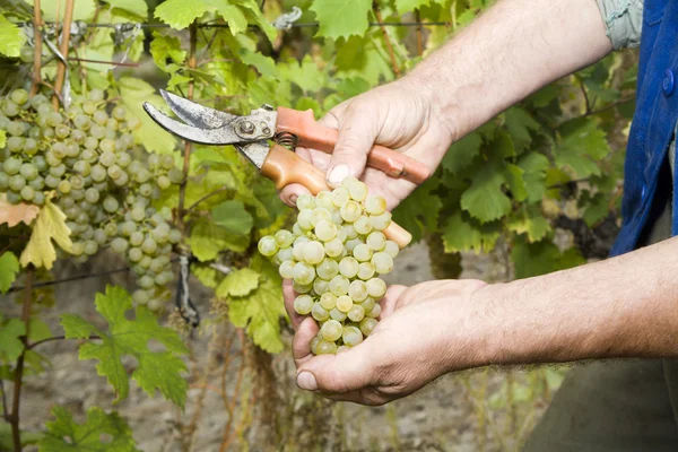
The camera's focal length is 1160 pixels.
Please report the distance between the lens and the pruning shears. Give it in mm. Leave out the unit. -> 801
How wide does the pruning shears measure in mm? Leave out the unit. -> 49
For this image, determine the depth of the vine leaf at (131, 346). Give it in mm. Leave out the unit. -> 894
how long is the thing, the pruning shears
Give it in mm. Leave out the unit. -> 195
